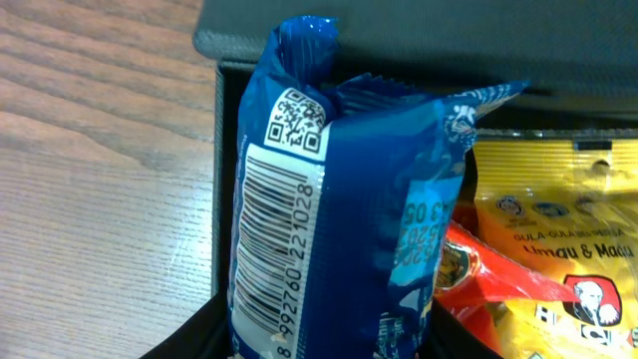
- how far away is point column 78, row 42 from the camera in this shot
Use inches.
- approx. 6.1 in
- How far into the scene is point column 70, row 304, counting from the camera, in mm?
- approx. 193 mm
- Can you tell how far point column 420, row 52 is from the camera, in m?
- approx. 0.125 m
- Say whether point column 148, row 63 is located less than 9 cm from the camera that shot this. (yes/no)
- no
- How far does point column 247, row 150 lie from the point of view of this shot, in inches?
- approx. 2.5 in
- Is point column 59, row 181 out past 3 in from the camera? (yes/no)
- yes
